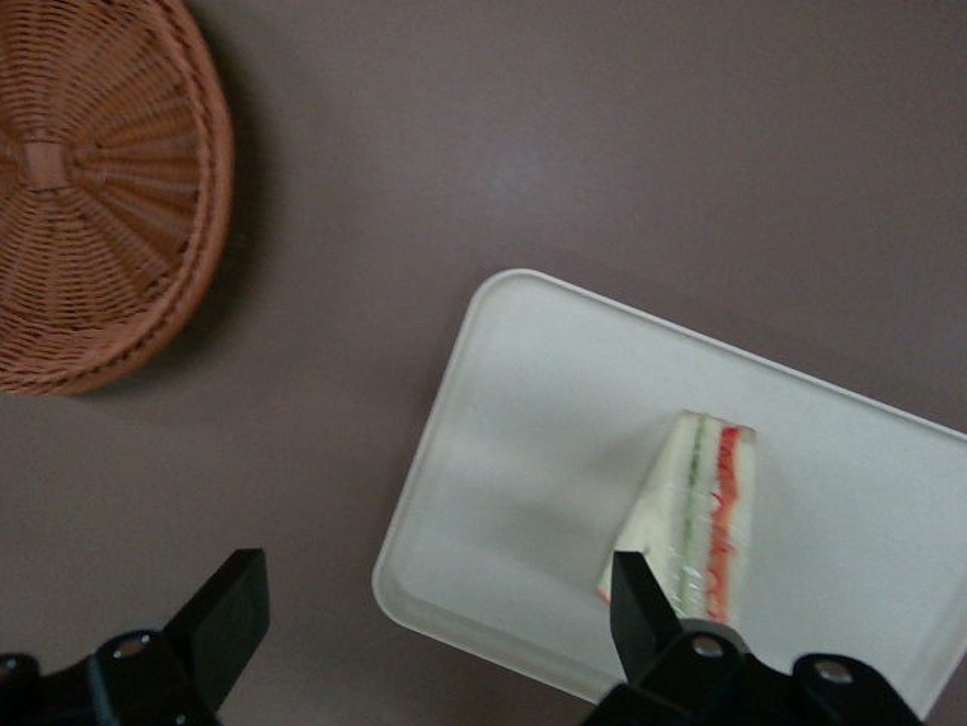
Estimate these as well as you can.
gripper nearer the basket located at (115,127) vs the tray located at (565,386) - the tray
